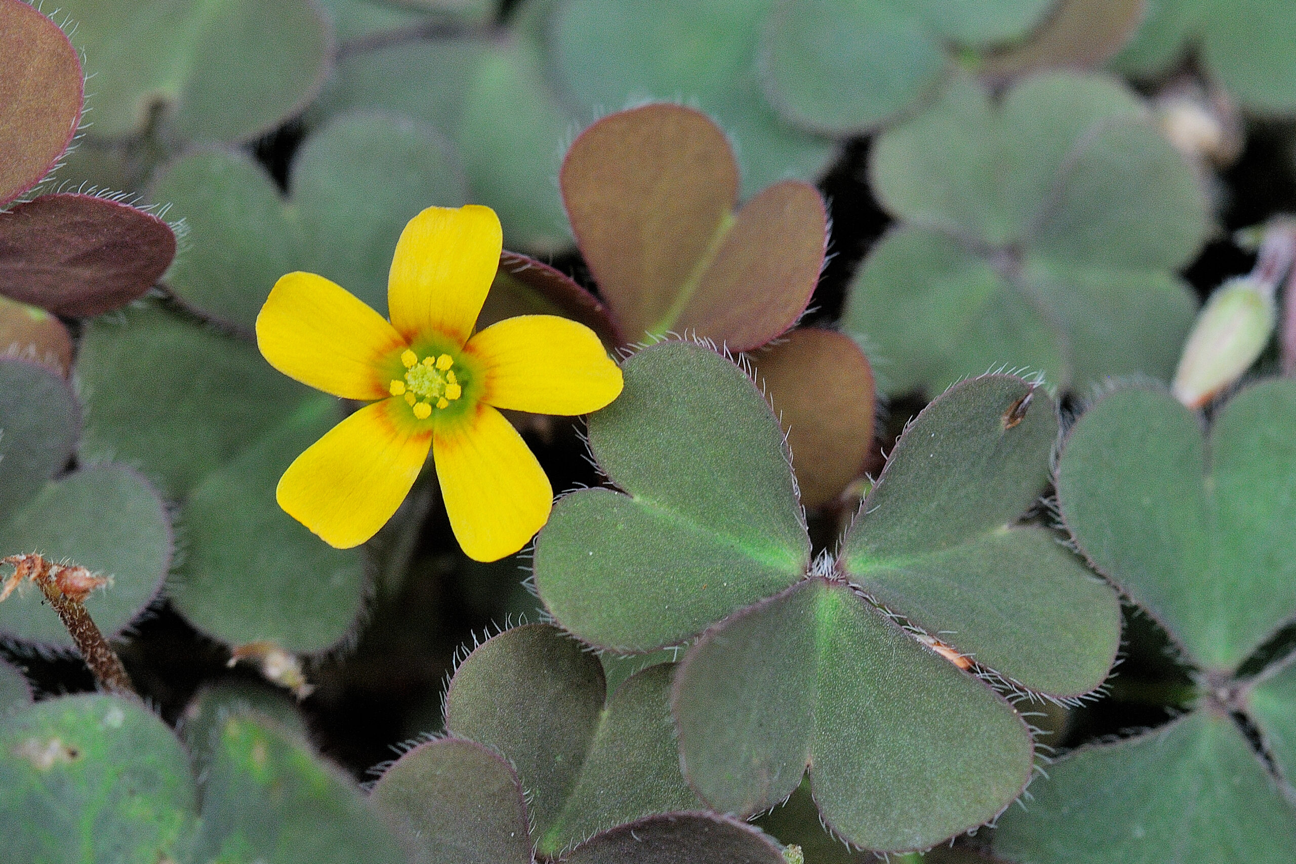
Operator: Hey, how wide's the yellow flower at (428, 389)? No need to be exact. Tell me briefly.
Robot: 0.01 metres
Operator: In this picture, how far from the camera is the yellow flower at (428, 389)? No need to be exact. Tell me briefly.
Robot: 0.05 metres, roughly.
